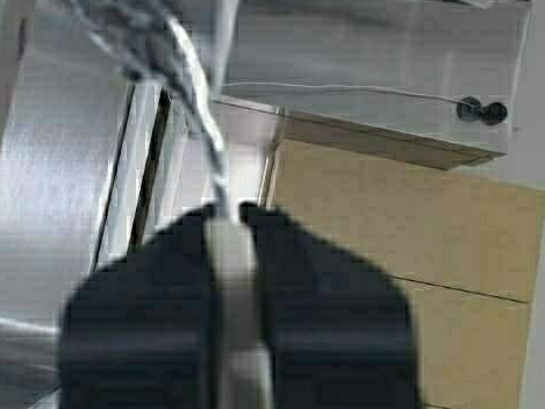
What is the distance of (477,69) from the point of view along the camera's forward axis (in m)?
2.235

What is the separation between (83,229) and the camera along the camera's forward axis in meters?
0.740

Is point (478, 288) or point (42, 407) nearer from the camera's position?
point (42, 407)

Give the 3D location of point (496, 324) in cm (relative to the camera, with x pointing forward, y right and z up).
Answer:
(261.9, 75.4, -40.5)

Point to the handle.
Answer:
[231, 365]

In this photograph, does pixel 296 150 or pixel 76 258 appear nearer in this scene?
pixel 76 258

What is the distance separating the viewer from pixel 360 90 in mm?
2201

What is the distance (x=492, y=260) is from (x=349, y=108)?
0.832 m

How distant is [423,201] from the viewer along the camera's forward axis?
104.04 inches

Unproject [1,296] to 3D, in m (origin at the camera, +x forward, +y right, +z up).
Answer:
(0.693, -0.244, -0.083)

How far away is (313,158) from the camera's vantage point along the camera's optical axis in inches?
103.49

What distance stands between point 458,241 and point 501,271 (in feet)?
0.586

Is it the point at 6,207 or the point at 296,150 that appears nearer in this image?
the point at 6,207

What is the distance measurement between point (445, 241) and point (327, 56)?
81.9cm

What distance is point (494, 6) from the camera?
2.253m

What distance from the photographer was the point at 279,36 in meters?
2.195

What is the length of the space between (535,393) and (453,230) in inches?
28.33

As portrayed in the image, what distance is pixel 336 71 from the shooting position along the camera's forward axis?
2200 millimetres
